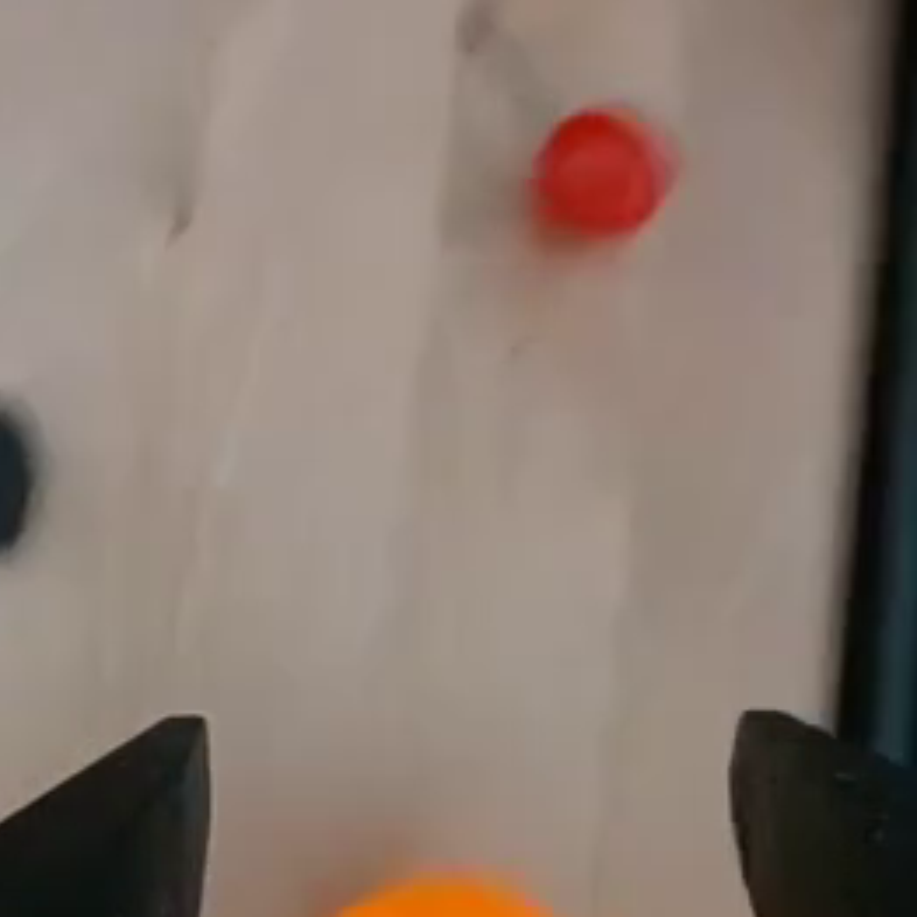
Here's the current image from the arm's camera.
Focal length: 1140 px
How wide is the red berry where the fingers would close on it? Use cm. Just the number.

2.4

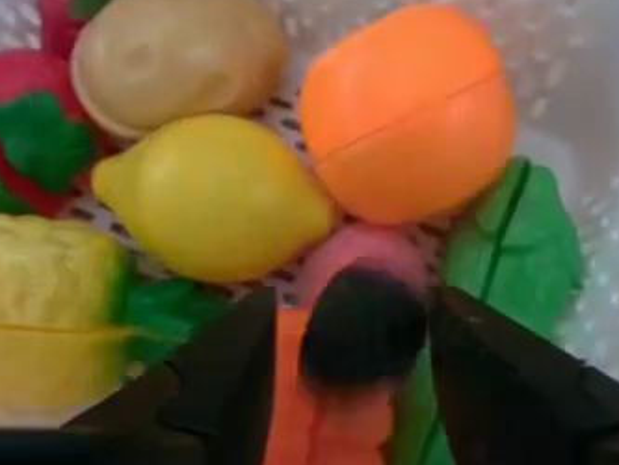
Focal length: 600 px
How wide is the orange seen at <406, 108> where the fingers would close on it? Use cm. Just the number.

4.7

